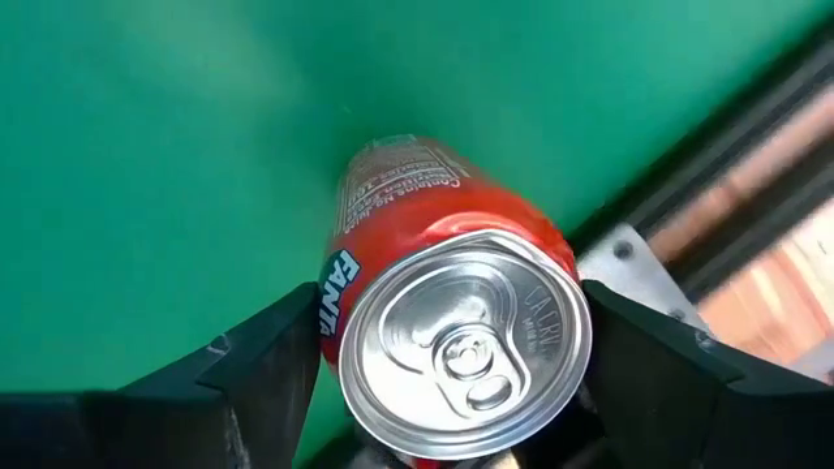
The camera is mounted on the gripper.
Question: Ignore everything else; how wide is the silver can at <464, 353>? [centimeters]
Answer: approximately 5.7 centimeters

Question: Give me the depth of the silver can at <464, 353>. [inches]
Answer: approximately 3.8 inches

